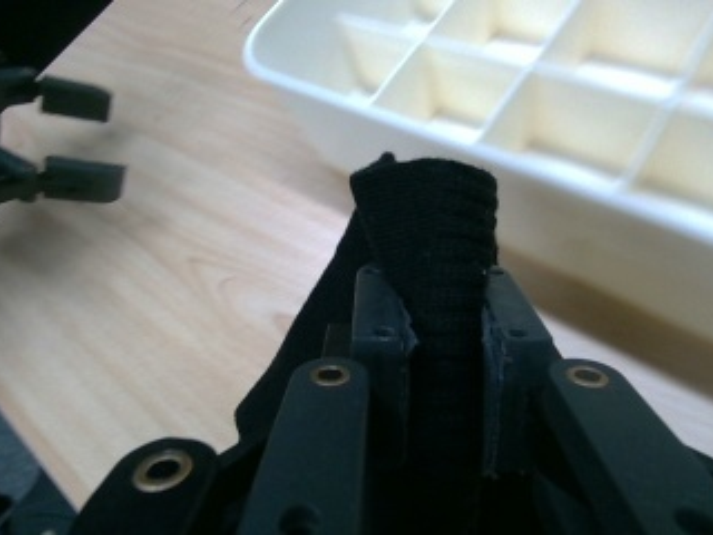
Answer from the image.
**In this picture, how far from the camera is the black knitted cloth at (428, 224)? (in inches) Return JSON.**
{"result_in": 3.5}

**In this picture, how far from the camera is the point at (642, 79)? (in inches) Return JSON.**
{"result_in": 9.2}

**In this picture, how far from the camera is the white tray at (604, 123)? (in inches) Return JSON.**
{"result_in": 7.9}

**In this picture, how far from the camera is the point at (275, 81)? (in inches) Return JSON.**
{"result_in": 8.3}

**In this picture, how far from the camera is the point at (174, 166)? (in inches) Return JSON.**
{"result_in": 12.9}

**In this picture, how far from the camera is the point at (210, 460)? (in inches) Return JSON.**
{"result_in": 2.3}

